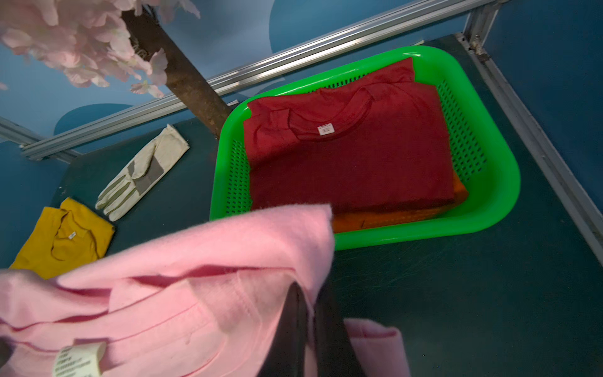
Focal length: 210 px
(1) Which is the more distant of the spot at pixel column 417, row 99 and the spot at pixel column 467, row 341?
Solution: The spot at pixel column 417, row 99 is farther.
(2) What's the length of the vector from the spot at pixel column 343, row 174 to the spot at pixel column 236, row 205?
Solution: About 18.3 cm, straight-line.
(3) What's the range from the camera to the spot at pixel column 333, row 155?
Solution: About 36.0 cm from the camera.
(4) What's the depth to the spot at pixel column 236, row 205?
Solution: The depth is 35.4 cm.
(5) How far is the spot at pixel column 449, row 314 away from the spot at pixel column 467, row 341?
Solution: My estimate is 2.8 cm.
